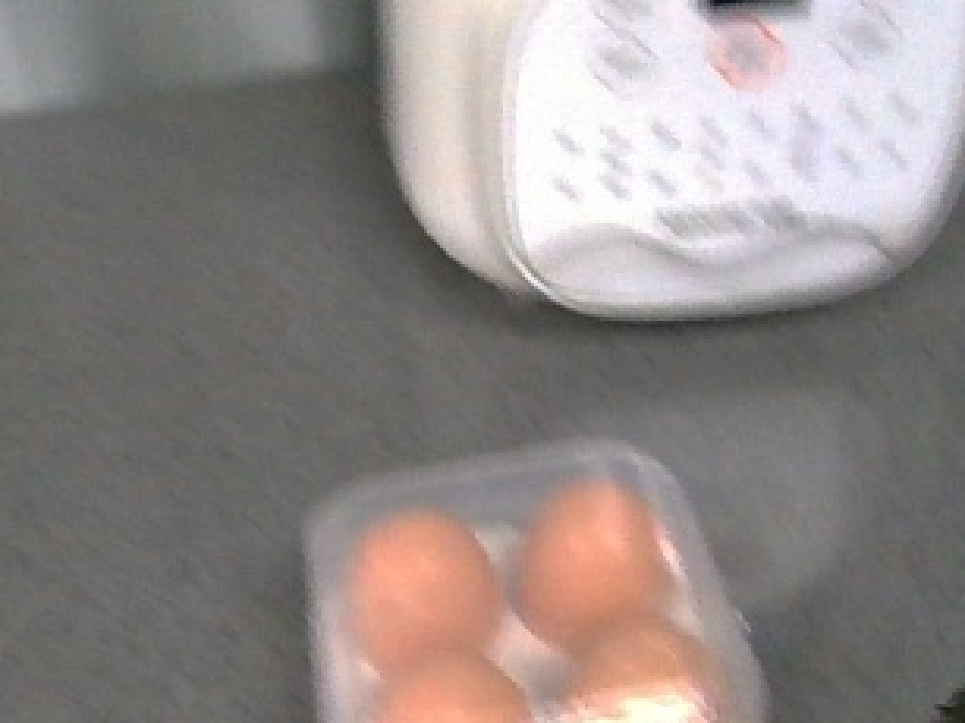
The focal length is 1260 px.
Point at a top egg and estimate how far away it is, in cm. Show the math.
Pixel: (592, 564)
Opposite edges: (516, 591), (659, 525)
Apparent span = sqrt((659 - 516)^2 + (591 - 525)^2) = 157 px
Physical span ≈ 4.0 cm
Depth = focal length * physical span / apparent span = 1260 * 4.0 / 157 = 32.1 cm
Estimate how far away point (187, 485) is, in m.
0.440
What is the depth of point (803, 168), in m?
0.409
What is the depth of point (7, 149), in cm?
65.5
